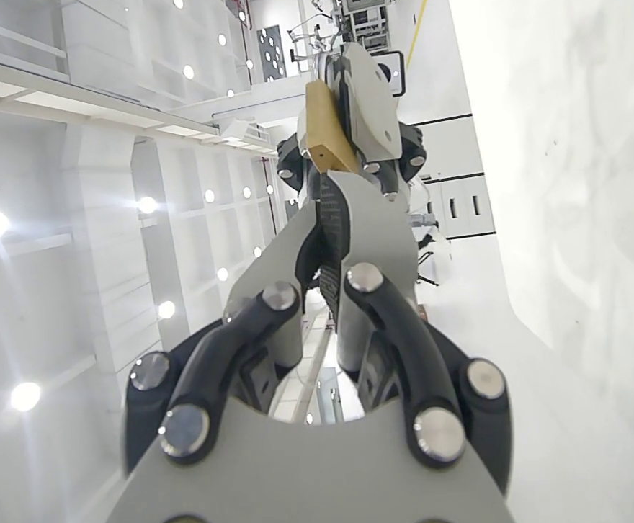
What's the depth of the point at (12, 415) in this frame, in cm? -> 240.9 cm
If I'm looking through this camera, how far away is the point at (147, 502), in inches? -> 2.2 in
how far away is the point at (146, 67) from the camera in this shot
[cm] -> 351.0 cm
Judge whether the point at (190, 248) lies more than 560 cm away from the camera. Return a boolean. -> False
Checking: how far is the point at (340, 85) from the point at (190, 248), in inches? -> 181.6 in
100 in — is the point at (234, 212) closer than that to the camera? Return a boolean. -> False
